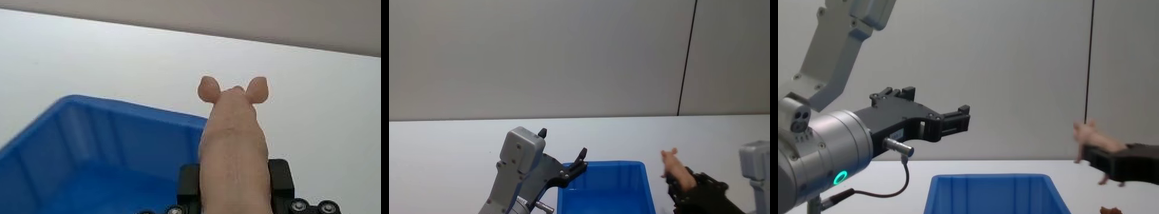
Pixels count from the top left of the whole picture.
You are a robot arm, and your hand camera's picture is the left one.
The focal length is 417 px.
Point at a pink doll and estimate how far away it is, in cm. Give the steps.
Pixel: (233, 143)
Edge pixels: (201, 169), (267, 169)
Size in pixels = 267 − 201 = 66 px
Actual size ≈ 2.5 cm
Depth = focal length × actual size ÷ size in pixels = 417 × 2.5 ÷ 66 = 15.8 cm
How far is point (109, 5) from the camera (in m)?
0.664
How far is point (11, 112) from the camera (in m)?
0.476
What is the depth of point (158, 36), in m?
0.611
